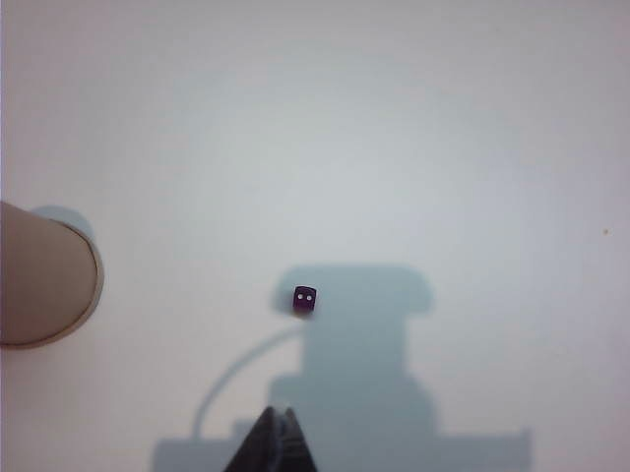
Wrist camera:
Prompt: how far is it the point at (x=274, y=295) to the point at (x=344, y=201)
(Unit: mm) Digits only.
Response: 72

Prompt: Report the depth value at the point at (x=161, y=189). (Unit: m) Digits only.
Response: 0.274

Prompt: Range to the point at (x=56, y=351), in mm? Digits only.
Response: 245

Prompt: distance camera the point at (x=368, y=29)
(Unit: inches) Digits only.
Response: 12.3

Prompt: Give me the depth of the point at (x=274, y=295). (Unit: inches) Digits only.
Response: 10.1

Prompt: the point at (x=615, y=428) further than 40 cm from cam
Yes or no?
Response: no

